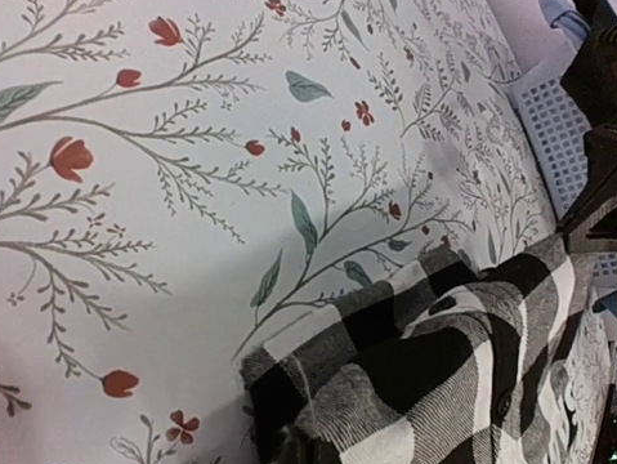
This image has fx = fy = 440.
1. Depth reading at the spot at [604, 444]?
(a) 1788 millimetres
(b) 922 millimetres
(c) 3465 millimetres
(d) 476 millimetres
d
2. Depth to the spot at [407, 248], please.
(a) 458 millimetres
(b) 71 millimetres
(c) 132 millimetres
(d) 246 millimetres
d
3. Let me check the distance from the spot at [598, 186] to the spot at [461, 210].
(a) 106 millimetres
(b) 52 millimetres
a
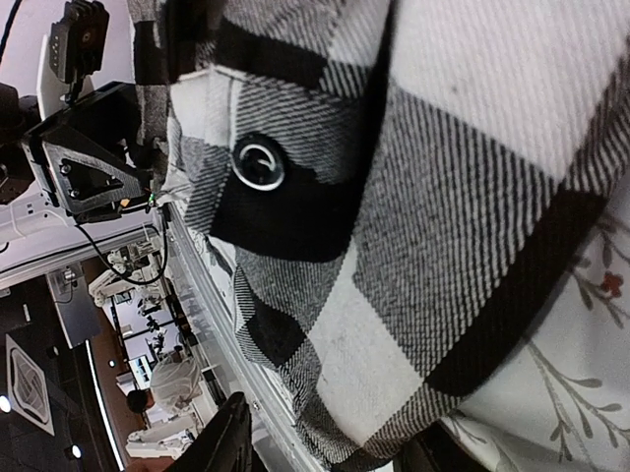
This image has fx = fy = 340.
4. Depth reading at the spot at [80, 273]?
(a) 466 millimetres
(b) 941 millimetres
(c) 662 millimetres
b
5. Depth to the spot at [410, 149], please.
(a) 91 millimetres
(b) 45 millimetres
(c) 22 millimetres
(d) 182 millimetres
b
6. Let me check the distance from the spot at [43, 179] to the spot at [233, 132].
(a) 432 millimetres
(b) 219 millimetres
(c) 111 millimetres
b
